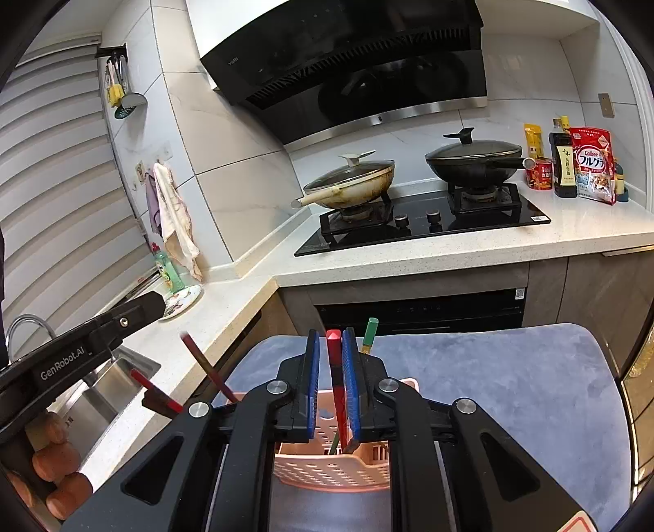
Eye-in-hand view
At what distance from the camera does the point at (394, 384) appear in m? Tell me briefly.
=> In camera coordinates, the point at (394, 384) has a depth of 0.078 m.
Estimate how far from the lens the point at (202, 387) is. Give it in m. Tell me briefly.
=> The range from the camera to the point at (202, 387) is 0.452 m.
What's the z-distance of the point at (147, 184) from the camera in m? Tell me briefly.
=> Measured from the camera, the point at (147, 184) is 0.685 m away.
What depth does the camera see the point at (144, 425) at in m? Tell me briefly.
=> Measured from the camera, the point at (144, 425) is 0.308 m away.
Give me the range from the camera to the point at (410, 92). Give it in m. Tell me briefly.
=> From where the picture was taken, the point at (410, 92) is about 0.714 m away.
